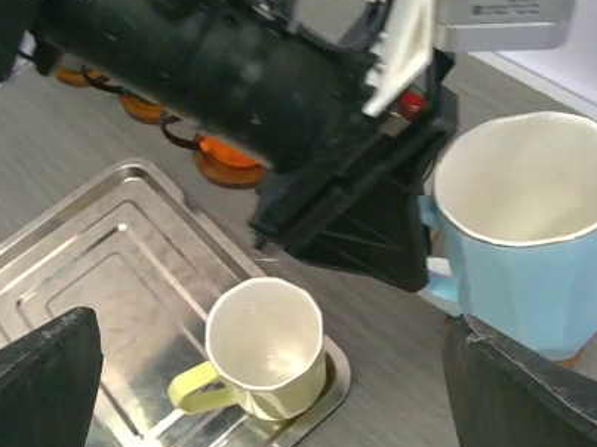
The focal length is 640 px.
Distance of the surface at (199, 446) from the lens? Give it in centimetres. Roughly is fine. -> Maybe 51cm.
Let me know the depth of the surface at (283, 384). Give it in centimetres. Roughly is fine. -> Close to 42cm.
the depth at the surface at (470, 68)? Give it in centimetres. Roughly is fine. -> 70cm.
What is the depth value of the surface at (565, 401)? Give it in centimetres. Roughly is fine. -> Depth: 9cm.
